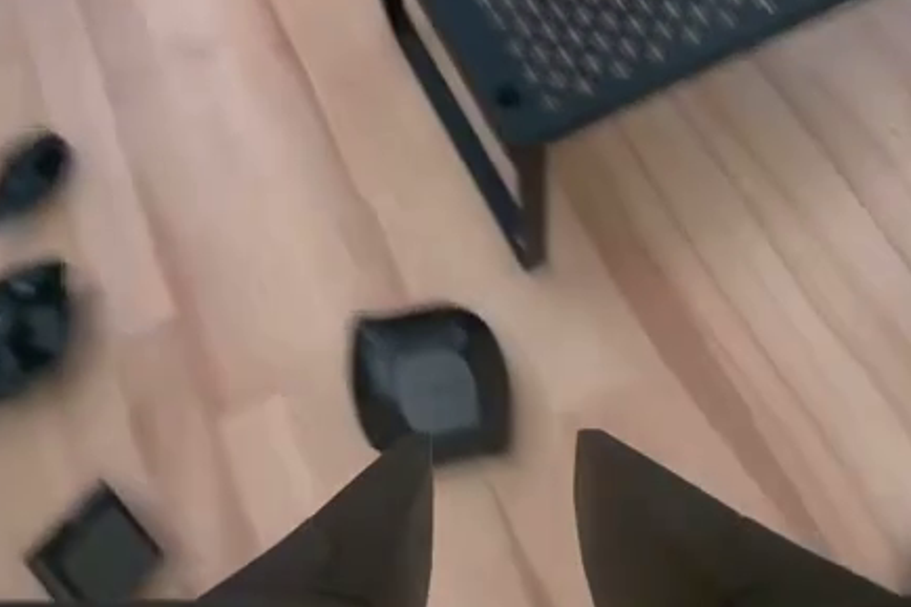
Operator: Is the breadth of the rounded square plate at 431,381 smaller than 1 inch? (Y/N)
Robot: N
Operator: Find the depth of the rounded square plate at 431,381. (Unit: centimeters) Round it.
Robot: Around 37 centimeters
